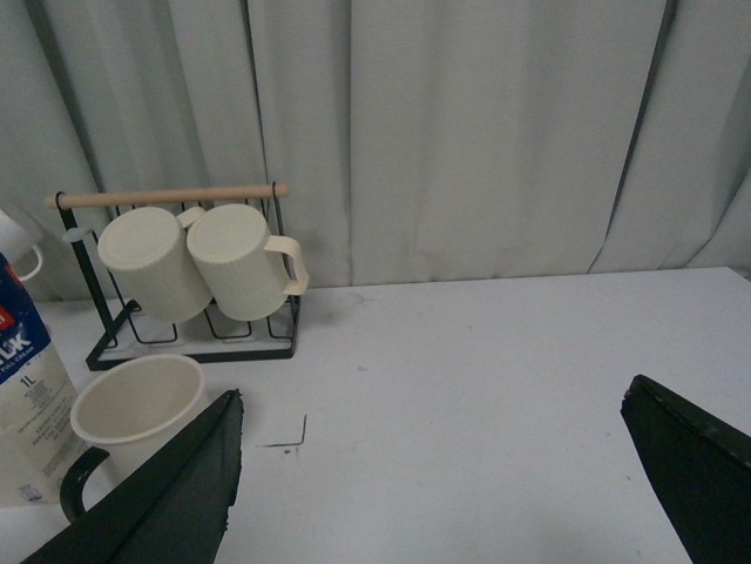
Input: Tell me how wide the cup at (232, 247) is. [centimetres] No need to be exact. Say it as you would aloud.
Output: Eight centimetres
